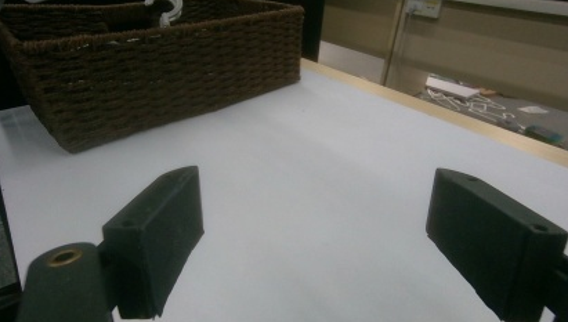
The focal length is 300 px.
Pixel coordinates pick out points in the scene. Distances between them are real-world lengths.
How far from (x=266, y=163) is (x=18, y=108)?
383 millimetres

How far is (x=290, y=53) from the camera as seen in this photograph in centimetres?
50.1

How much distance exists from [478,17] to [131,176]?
1.523 meters

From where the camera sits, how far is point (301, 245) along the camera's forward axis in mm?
253

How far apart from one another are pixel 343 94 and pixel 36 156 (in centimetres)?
43.0

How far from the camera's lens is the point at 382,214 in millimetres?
285

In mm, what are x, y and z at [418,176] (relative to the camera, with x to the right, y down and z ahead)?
(150, 17, 334)

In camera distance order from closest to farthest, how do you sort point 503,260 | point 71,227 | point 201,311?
1. point 503,260
2. point 201,311
3. point 71,227

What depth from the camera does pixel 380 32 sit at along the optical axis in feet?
5.328

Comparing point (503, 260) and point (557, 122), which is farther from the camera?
point (557, 122)

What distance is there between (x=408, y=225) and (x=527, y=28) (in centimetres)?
136.8

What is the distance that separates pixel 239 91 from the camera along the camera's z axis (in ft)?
1.522

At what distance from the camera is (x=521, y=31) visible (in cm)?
118.9

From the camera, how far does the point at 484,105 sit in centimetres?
191.6

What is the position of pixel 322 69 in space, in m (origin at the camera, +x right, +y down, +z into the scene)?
(0.084, -0.197, 0.647)

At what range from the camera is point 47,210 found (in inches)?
10.88

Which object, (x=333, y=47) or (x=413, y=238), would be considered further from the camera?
(x=333, y=47)

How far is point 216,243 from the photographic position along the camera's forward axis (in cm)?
25.2

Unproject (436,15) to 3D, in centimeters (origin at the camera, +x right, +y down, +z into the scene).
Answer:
(71.6, -68.3, 139.8)

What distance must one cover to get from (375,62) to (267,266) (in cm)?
197.5

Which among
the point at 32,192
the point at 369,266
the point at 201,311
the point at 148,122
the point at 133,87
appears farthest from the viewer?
the point at 148,122

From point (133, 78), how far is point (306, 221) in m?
0.262
